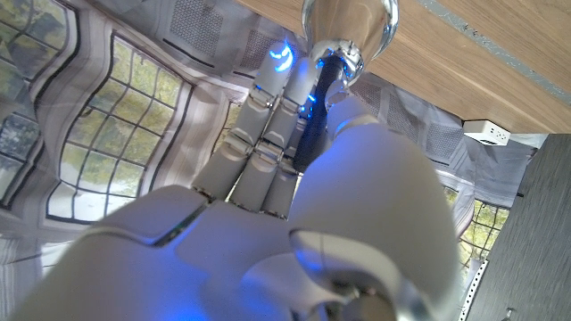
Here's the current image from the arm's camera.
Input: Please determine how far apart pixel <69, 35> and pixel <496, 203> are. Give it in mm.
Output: about 1365 mm
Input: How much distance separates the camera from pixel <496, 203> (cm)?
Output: about 77.3 cm
